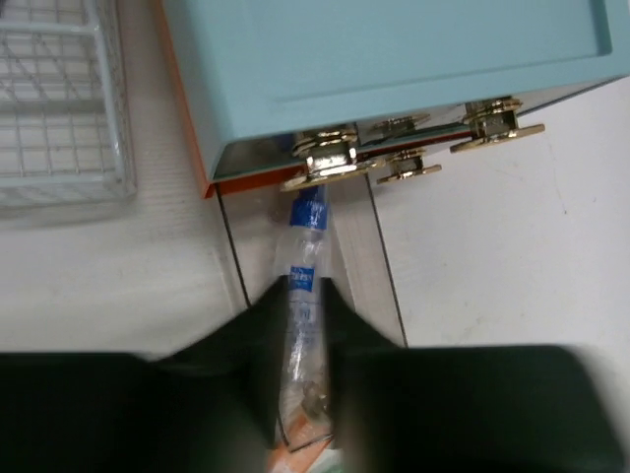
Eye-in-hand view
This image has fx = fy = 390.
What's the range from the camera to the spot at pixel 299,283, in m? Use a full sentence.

Relative to the camera, the spot at pixel 299,283 sits at a depth of 0.219 meters.

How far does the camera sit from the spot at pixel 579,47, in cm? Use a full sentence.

In camera coordinates, the spot at pixel 579,47 has a depth of 13.8 centimeters.

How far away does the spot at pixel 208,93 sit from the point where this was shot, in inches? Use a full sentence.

The z-distance from the camera to the spot at pixel 208,93 is 3.8 inches.

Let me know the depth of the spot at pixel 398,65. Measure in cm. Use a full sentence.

From the lens, the spot at pixel 398,65 is about 11.5 centimeters away.

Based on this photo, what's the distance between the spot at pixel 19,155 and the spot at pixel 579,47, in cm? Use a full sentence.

The distance from the spot at pixel 19,155 to the spot at pixel 579,47 is 26.7 centimeters.

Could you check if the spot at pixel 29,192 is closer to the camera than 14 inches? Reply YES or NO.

YES

